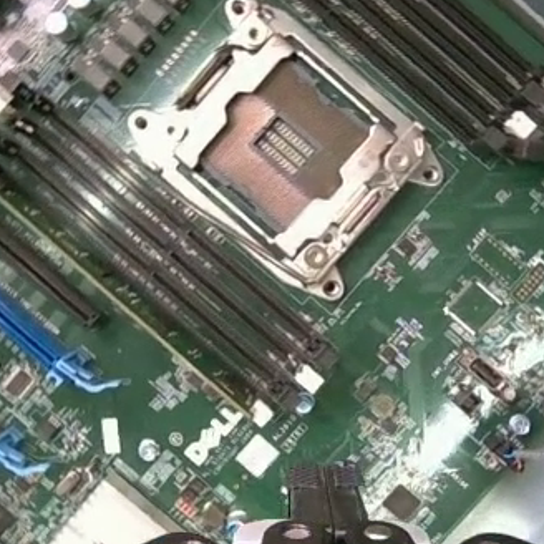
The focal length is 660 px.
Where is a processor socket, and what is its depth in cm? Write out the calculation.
Pixel: (281, 143)
Edge pixels: (198, 73), (372, 222)
Size in pixels = sqrt((372 - 198)^2 + (222 - 73)^2) = 229 px
Actual size: about 8.4 cm
Distance = focal length * actual size / size in pixels = 660 * 8.4 / 229 = 24.2 cm
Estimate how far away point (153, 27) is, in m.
0.243
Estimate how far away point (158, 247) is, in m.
0.243
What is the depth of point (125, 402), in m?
0.251
